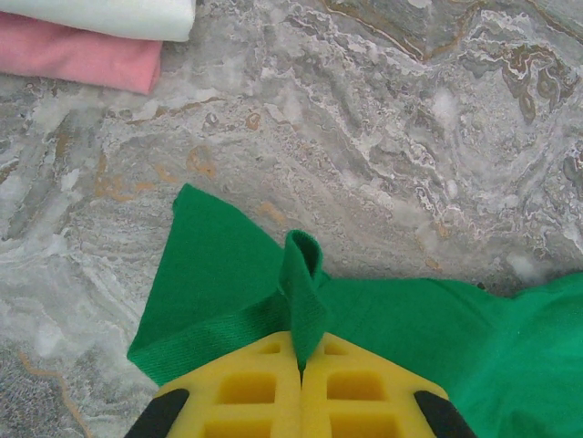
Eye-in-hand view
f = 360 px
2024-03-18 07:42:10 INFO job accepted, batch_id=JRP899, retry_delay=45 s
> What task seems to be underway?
Handling or folding cloth
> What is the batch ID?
The batch ID is JRP899.
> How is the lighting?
Fairly even and soft
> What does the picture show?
A yellow gripper pinches a green cloth on a grey marbled surface, with folded pink and whitish fabric in the top left corner.
> Can you tell how far the folded cream shirt at (100, 14) is from the camera?
13.9 centimetres.
